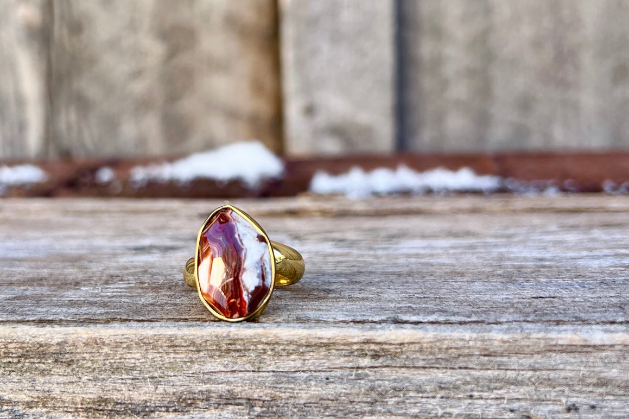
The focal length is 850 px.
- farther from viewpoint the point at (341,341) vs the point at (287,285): the point at (287,285)
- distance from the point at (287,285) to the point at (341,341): 3 centimeters
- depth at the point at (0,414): 14 centimeters
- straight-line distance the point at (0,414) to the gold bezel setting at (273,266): 5 centimeters
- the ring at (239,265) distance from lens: 14 centimeters
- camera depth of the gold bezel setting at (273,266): 15 centimeters
